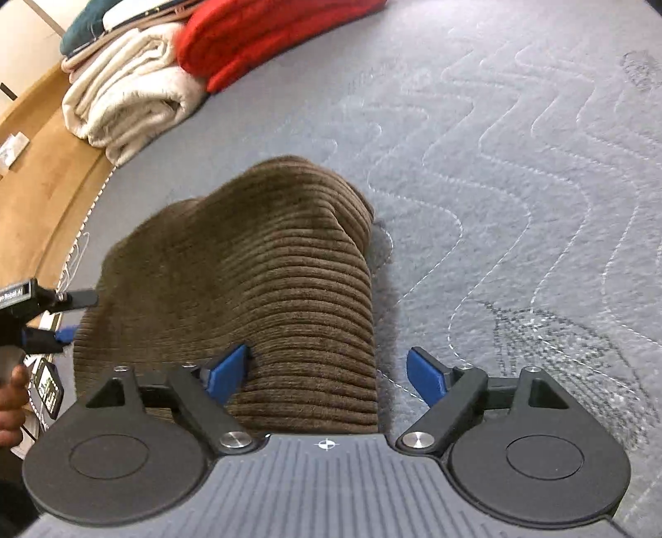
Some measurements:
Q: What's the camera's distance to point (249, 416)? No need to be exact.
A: 0.13 meters.
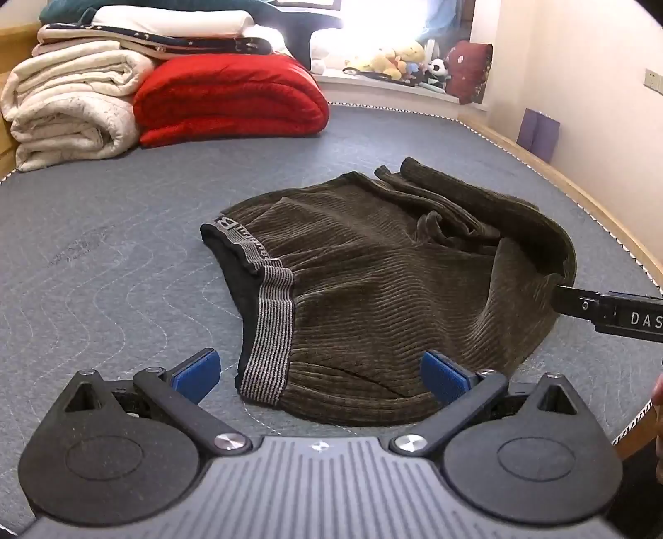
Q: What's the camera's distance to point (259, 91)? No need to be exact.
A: 0.77 meters.
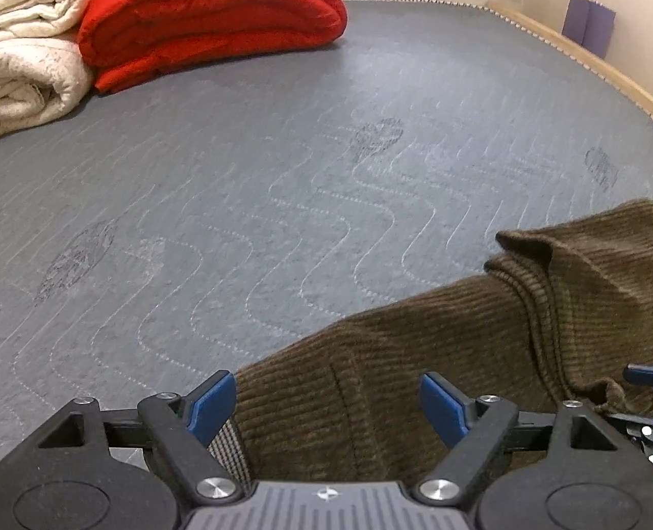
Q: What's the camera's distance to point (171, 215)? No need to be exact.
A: 0.44 meters.
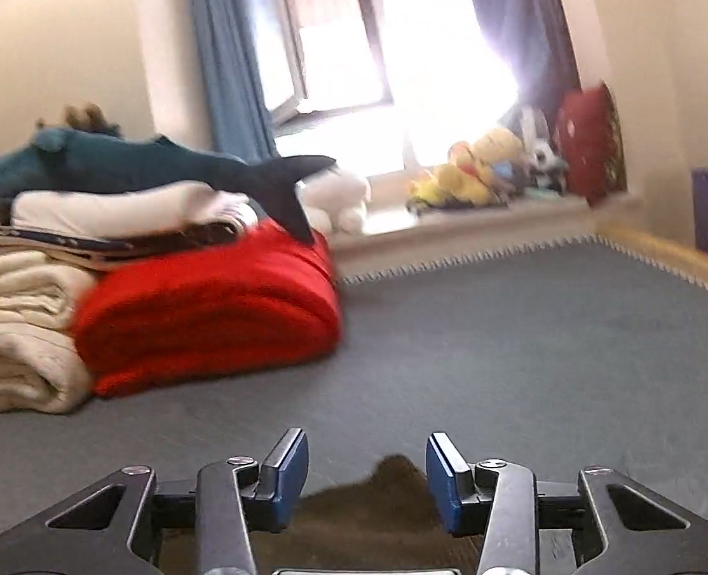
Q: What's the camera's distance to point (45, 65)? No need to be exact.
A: 1.35 meters.
